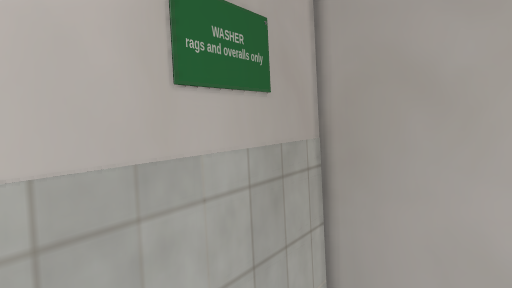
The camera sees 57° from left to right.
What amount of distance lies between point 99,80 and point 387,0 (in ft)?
2.628

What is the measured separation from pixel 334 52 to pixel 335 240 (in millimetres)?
479

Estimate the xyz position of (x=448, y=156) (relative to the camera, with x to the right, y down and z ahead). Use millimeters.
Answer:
(440, 29, 1075)

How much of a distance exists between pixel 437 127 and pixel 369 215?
0.880ft

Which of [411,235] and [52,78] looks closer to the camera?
[52,78]

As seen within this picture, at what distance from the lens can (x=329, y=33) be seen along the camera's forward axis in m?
1.184

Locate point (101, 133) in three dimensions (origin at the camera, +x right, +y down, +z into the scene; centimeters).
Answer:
(-17.9, -1.2, 54.3)

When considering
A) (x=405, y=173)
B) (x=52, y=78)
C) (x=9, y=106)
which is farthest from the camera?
(x=405, y=173)

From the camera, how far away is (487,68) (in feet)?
3.373

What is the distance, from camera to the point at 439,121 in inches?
42.49

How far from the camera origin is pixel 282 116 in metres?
1.006

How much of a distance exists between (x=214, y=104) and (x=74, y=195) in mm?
313

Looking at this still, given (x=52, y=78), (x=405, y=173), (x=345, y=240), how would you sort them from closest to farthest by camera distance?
(x=52, y=78), (x=405, y=173), (x=345, y=240)

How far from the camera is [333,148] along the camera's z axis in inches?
47.14

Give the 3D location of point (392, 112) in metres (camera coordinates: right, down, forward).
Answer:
(0.327, -0.075, 1.126)

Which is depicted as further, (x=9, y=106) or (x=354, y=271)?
(x=354, y=271)

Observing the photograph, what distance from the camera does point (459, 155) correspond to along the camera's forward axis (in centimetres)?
106.4

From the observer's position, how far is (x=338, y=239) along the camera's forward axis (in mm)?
1206

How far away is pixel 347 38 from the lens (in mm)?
1164

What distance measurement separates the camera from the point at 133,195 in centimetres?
58.6

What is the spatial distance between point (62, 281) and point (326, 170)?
2.691 ft

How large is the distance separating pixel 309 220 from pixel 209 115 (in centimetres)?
48.6

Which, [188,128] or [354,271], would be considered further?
[354,271]
